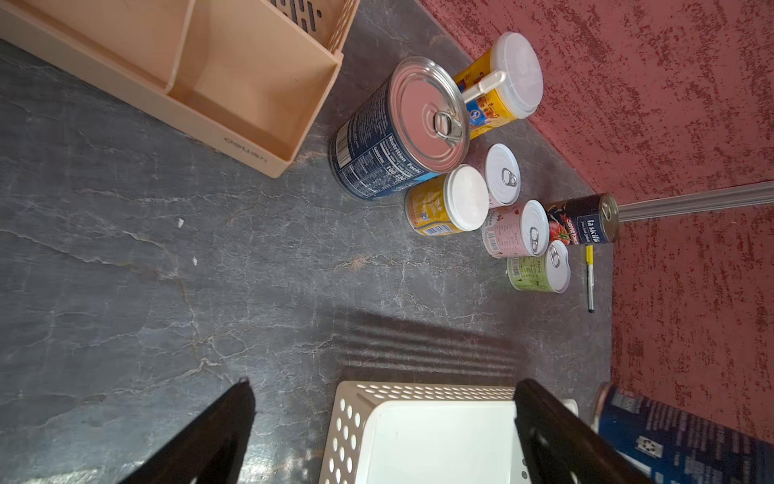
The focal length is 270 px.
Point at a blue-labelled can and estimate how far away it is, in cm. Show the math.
Pixel: (401, 142)
Endpoints: (365, 102), (442, 172)
Apparent size = sqrt((442 - 365)^2 + (172 - 102)^2) = 104 px
True size ≈ 7.9 cm
Distance from the camera = focal length * true size / apparent size = 270 * 7.9 / 104 = 20.5 cm
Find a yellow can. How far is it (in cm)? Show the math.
Pixel: (447, 204)
Endpoints: (410, 224), (487, 188)
Apparent size = sqrt((487 - 410)^2 + (224 - 188)^2) = 85 px
True size ≈ 9.3 cm
Distance from the camera = focal length * true size / apparent size = 270 * 9.3 / 85 = 29.5 cm
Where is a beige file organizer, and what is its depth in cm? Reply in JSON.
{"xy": [219, 66], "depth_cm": 22.0}
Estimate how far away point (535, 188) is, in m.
0.52
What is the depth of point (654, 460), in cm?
22.2
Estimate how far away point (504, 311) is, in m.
0.43
